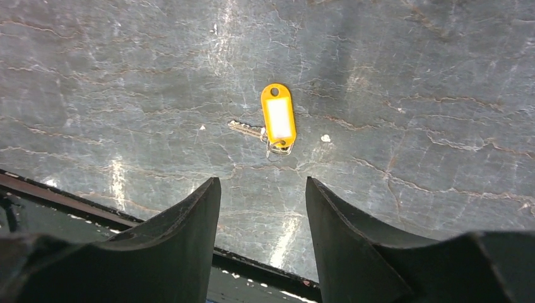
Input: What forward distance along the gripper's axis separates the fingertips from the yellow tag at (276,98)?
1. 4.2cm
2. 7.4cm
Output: 2
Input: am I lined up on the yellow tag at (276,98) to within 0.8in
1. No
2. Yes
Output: 2
